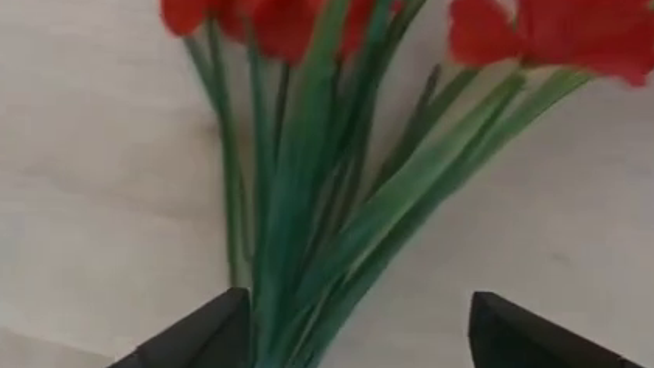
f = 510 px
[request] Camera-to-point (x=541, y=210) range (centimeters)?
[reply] Around 13.4cm.
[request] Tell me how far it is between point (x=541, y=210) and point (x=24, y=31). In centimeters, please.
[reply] My estimate is 14.2cm.
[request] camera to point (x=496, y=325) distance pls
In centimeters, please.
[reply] Somewhere near 9.0cm.
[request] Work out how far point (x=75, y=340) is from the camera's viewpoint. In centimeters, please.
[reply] That's 14.2cm.
